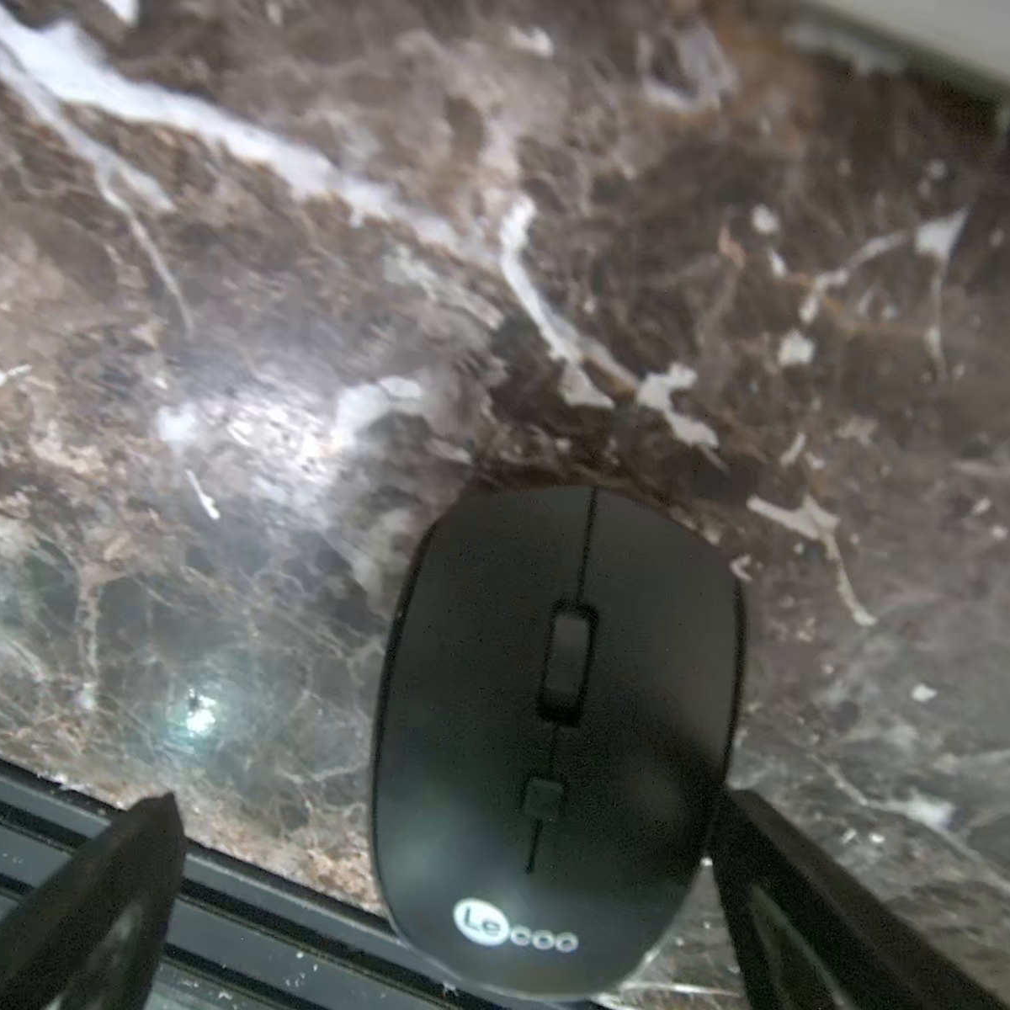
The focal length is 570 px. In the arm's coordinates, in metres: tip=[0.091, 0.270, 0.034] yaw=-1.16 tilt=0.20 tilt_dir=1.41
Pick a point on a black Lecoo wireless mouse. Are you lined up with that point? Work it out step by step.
Black Lecoo wireless mouse: pixel (552, 745)
Spot straight below the gripper: (450, 824)
Offset right in the image: about 0.015 m
Offset up in the image: about 0.017 m
Image right, in the arm's axes = (cos(yaw), sin(yaw)) = (cos(-1.16), sin(-1.16)) = (0.399, -0.917)
Image up, in the arm's axes = (-sin(yaw), cos(yaw)) = (0.917, 0.399)
Move = offset right * image right + offset up * image up = 0.015 * (0.399, -0.917) + 0.017 * (0.917, 0.399) = (0.022, -0.007) m
Goal = tip + move = (0.091, 0.270) + (0.022, -0.007) = (0.113, 0.263) m
Length of the move = sqrt(0.022^2 + (-0.007)^2) = 0.023 m
Lined up (within 0.02 m)? 0.023 >= 0.02, so no
